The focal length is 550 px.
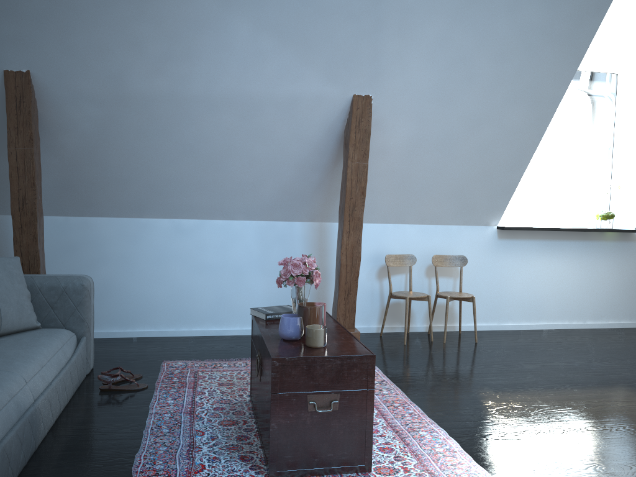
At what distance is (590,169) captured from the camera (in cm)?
1993

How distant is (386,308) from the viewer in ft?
15.2

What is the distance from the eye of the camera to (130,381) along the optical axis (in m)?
3.18

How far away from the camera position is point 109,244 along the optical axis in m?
4.32

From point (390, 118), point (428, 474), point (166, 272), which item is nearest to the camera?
point (428, 474)

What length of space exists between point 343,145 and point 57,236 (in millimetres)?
2302

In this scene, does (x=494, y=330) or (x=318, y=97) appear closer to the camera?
(x=318, y=97)

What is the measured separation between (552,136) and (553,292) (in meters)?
16.7

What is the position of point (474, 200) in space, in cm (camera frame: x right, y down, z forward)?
(134, -32, 472)

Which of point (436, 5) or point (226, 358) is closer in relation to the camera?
point (436, 5)

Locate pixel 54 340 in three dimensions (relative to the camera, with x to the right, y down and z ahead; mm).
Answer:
(-1422, 552, 2978)

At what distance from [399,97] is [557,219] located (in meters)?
2.38

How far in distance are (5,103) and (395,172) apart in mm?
2776

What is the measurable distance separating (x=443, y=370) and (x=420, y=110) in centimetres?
185

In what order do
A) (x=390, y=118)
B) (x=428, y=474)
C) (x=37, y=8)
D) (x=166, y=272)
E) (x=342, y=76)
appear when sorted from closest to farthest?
(x=428, y=474), (x=37, y=8), (x=342, y=76), (x=390, y=118), (x=166, y=272)

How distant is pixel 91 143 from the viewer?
383 cm

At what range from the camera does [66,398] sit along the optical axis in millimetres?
2861

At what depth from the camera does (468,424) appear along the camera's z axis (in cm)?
280

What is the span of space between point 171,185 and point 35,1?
1.49 meters

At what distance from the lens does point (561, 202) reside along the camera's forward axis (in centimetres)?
2002

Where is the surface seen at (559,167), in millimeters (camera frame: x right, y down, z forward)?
(8779, -2587, 20040)

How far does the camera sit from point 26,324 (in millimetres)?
3050
